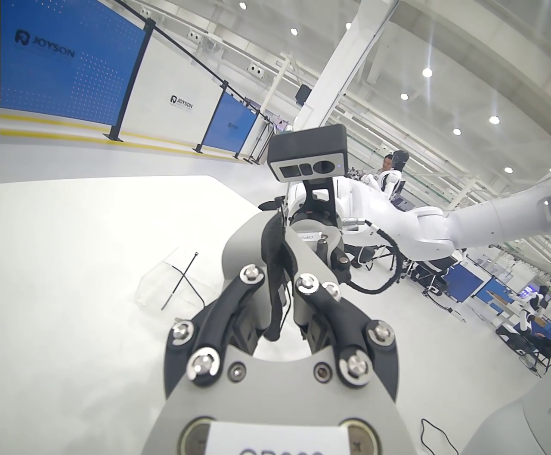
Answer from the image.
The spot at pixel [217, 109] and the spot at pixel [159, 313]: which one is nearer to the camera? That would be the spot at pixel [159, 313].
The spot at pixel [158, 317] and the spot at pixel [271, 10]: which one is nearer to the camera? That would be the spot at pixel [158, 317].
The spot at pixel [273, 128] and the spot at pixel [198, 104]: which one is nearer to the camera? That would be the spot at pixel [198, 104].
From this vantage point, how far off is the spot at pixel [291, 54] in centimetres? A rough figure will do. 408 cm or so.
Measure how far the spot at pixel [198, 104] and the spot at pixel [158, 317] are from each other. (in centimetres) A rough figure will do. Just about 314 cm.
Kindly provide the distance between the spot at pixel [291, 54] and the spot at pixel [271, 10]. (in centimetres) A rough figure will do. Around 86 cm.
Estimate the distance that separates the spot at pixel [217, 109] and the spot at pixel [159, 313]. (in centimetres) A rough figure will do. Around 346 cm, point to point.
